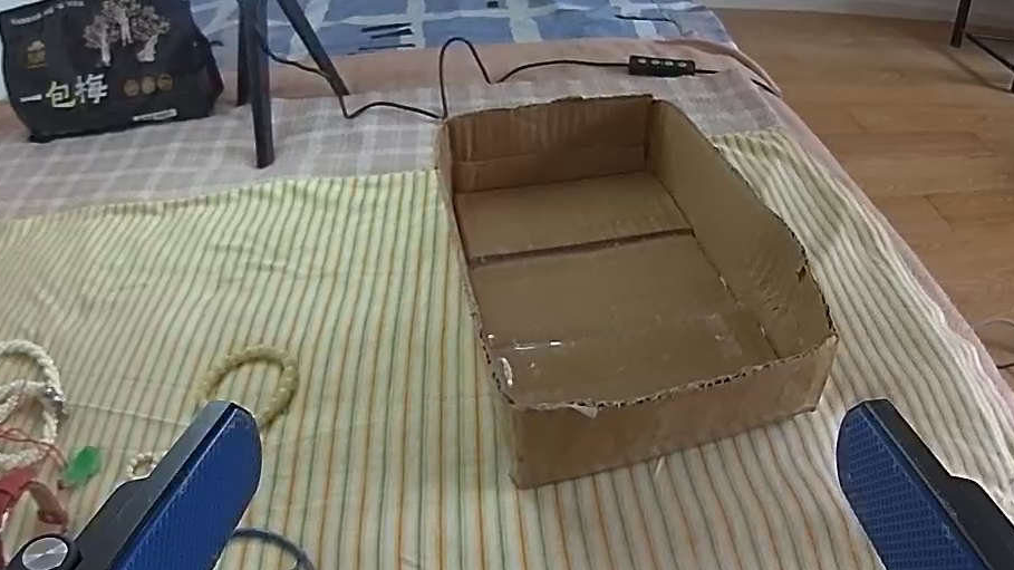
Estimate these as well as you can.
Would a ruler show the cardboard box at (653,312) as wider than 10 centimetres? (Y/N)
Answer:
Y
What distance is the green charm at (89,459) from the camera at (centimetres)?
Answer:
roughly 29.3 centimetres
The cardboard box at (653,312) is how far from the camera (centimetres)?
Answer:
roughly 39.6 centimetres
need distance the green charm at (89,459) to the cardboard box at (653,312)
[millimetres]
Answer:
roughly 335 millimetres
